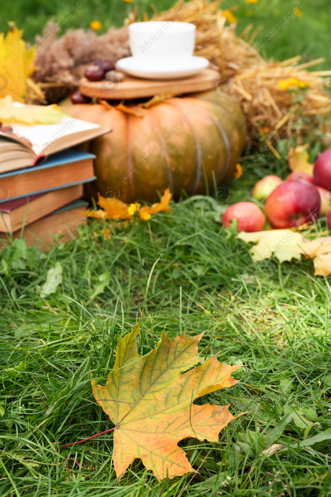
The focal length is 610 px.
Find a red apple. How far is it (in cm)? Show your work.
Location: (293, 204)
Endpoints: (266, 215), (319, 194)
Size in the image = √((319 − 266)² + (215 − 194)²) = 57 px
True size ≈ 8.5 cm
Distance from the camera = focal length × true size ÷ size in the image = 610 × 8.5 ÷ 57 = 91.0 cm
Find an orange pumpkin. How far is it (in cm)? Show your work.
Location: (166, 146)
Endpoints: (96, 158), (245, 133)
Size in the image = √((245 − 96)² + (158 − 133)²) = 151 px
True size ≈ 23.8 cm
Distance from the camera = focal length × true size ÷ size in the image = 610 × 23.8 ÷ 151 = 96.1 cm
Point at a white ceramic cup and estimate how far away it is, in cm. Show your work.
Location: (162, 41)
Endpoints: (129, 41), (195, 40)
Size in the image = √((195 − 129)² + (41 − 40)²) = 66 px
True size ≈ 10.4 cm
Distance from the camera = focal length × true size ÷ size in the image = 610 × 10.4 ÷ 66 = 96.1 cm
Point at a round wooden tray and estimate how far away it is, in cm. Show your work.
Location: (148, 86)
Endpoints: (80, 91), (216, 81)
Size in the image = √((216 − 80)² + (91 − 81)²) = 136 px
True size ≈ 21.7 cm
Distance from the camera = focal length × true size ÷ size in the image = 610 × 21.7 ÷ 136 = 97.3 cm
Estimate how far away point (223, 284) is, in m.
0.83
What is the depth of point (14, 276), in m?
0.81
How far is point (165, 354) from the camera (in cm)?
63.7
